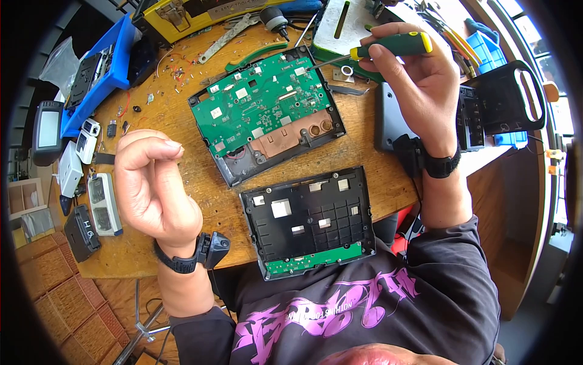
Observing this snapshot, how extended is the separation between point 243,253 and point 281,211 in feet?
0.338

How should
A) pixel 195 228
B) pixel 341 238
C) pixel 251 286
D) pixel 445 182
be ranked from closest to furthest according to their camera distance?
pixel 195 228
pixel 445 182
pixel 341 238
pixel 251 286

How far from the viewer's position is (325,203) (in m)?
0.274

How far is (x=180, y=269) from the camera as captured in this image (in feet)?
0.628

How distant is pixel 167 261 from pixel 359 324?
0.270 m

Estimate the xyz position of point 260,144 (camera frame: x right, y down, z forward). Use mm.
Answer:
(-47, -58, 261)

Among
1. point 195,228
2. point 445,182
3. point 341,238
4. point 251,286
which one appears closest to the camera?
point 195,228

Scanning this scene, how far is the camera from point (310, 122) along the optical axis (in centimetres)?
26.2

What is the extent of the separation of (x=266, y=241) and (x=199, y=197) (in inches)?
5.11

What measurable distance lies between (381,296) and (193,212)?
0.285 m

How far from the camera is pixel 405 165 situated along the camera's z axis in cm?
23.1

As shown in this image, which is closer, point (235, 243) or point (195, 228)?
point (195, 228)

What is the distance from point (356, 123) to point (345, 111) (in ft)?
0.084

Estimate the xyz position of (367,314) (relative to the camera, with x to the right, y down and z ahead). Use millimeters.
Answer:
(108, 189, 209)

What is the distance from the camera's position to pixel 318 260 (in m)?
0.285

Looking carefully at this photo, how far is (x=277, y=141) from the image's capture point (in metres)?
0.259

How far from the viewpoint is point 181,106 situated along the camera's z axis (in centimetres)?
26.2

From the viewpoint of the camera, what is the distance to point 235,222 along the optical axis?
28.5 centimetres

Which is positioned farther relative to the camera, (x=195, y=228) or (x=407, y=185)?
(x=407, y=185)

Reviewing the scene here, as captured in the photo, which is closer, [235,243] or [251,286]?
[235,243]

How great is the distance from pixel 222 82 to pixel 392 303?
1.300 feet

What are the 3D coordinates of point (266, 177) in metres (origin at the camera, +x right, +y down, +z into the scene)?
(-0.039, -0.011, 0.278)

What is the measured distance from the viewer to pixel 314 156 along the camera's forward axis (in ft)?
0.908
